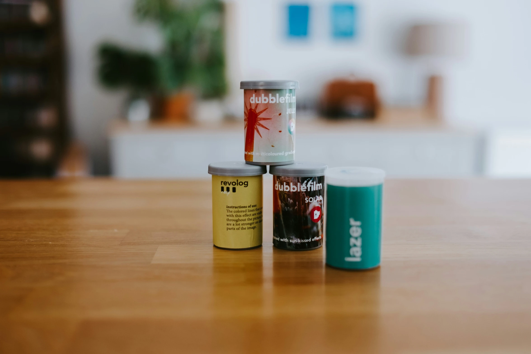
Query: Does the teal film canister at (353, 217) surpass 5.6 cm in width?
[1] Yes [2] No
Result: [2]
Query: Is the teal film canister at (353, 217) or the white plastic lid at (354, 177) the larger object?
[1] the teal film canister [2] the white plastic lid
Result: [1]
